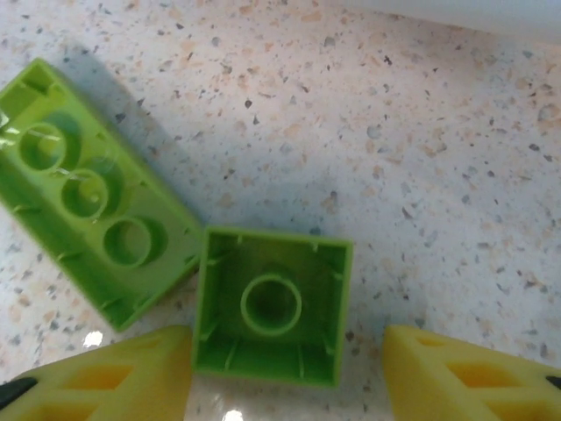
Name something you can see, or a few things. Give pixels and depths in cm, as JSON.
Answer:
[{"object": "upturned square lime brick", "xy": [272, 303], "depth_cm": 9.2}, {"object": "longer lime brick", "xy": [88, 232], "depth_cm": 8.9}]

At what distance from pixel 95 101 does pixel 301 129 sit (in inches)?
2.33

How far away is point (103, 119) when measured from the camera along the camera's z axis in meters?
0.089

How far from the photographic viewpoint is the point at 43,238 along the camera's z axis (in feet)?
0.278

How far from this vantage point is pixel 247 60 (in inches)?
3.79

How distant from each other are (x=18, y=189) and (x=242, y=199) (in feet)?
0.189

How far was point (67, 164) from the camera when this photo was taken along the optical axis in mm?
87

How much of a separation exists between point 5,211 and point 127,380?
0.070m

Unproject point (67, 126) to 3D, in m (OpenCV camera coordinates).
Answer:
(-0.056, -0.023, 0.088)

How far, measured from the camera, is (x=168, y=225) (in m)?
0.088

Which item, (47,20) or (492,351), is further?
(47,20)

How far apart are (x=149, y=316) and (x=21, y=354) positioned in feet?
0.128

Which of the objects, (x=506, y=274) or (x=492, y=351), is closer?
(x=492, y=351)

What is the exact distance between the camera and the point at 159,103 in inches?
3.81

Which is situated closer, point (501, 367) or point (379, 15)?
point (501, 367)

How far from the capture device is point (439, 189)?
95 mm

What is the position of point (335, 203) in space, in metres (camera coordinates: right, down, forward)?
(0.015, -0.003, 0.096)

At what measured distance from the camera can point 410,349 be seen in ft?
0.243
